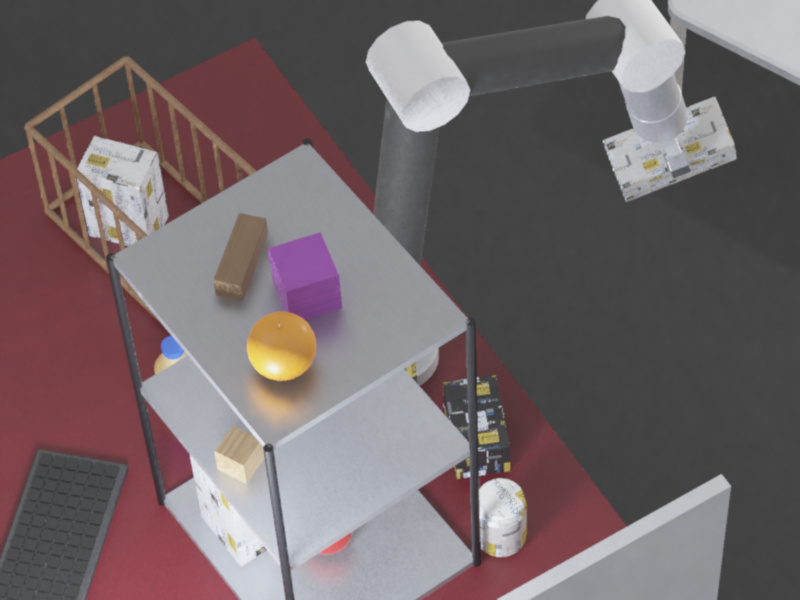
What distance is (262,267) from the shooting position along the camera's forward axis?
3.239 m

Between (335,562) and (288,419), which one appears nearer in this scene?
(288,419)

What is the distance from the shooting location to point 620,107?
5.130 meters

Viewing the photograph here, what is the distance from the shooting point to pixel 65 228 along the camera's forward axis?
13.070 ft

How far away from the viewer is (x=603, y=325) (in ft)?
15.913

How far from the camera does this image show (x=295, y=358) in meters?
3.097

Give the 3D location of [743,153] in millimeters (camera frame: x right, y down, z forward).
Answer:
(637, -272, 5058)

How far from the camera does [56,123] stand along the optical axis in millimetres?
5157

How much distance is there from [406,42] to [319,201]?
9.08 inches

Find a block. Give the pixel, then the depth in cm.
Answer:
[239, 454], 337.2 cm

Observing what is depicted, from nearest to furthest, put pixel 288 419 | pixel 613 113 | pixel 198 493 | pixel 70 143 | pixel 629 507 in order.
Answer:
pixel 288 419 → pixel 198 493 → pixel 70 143 → pixel 629 507 → pixel 613 113

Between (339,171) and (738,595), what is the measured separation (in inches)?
41.86

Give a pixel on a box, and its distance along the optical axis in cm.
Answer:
(648, 159), 373.5 cm

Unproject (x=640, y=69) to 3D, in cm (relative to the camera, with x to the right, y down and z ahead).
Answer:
(30.8, -29.5, 348.7)

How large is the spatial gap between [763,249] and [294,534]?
1.804 m

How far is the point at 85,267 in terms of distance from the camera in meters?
3.959

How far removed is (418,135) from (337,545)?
581 millimetres

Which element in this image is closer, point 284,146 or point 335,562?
point 335,562

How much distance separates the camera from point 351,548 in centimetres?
366.3
